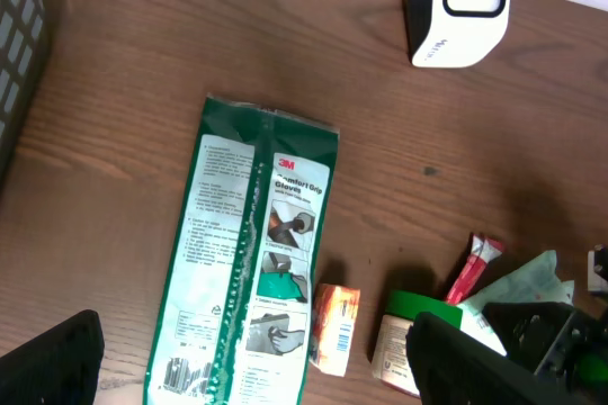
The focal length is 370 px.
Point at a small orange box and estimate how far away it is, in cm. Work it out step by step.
Position in the image: (336, 298)
Edge pixels: (323, 373), (339, 285)
Size in pixels = √((339 - 323)² + (373 - 285)²) = 89 px
Actual size ≈ 7.6 cm
Distance = focal length × actual size / size in pixels = 370 × 7.6 / 89 = 31.6 cm
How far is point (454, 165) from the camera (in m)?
0.418
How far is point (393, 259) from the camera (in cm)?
38.9
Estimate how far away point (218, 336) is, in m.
0.308
